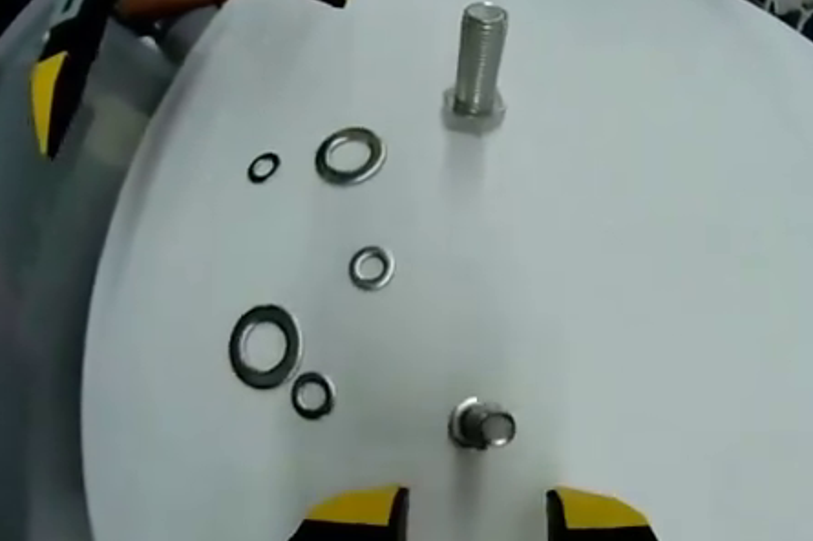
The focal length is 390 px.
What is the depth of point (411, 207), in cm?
16.6
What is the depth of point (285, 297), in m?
0.15
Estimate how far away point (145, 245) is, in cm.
15.4
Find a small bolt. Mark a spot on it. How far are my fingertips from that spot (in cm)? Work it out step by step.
Where the fingertips would meet: pixel (473, 499), depth: about 12.5 cm
Small bolt: pixel (481, 423), depth: about 14.3 cm
Forward = object depth - fingertip depth = 14.3 - 12.5 = 1.8 cm
Right of the fingertips: about 0.3 cm
Down from the fingertips: about -2.4 cm
Distance = sqrt(forward^2 + right^2 + down^2) = sqrt(1.8^2 + 0.3^2 + (-2.4)^2) = 3.0 cm
